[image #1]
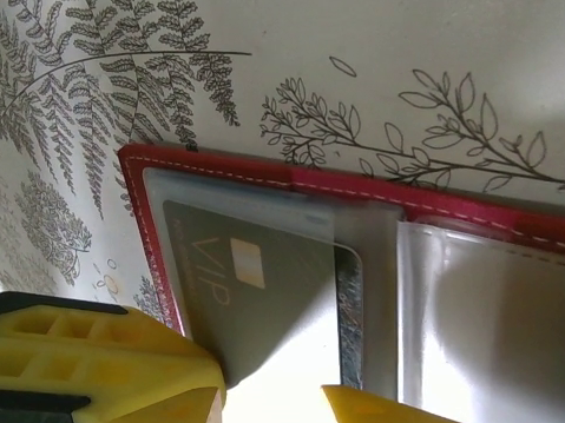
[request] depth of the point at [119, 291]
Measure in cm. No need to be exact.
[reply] approx. 18 centimetres
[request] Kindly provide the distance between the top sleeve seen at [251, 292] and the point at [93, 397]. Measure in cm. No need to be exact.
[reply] approx. 4 centimetres
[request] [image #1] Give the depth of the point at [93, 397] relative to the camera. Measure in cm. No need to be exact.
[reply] approx. 10 centimetres
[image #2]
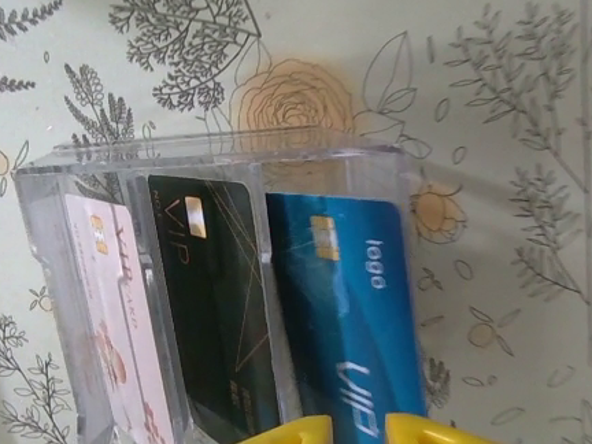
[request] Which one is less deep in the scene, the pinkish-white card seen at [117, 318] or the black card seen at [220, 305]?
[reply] the black card
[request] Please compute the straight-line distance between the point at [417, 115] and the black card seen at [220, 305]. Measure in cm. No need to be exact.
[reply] approx. 9 centimetres
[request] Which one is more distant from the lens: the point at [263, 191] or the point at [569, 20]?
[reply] the point at [569, 20]
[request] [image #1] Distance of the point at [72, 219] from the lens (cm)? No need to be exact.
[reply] approx. 18 centimetres
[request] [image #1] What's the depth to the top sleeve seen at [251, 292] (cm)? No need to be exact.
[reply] approx. 11 centimetres
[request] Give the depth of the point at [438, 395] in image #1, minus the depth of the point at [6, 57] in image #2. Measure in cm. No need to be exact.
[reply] -10 centimetres
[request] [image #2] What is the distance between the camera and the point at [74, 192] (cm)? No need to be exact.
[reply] approx. 18 centimetres
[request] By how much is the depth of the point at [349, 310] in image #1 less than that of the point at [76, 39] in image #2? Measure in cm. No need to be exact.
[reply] 9 centimetres
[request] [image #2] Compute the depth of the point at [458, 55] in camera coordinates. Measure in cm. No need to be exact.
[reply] approx. 16 centimetres
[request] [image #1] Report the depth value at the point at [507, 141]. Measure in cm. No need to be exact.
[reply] approx. 7 centimetres
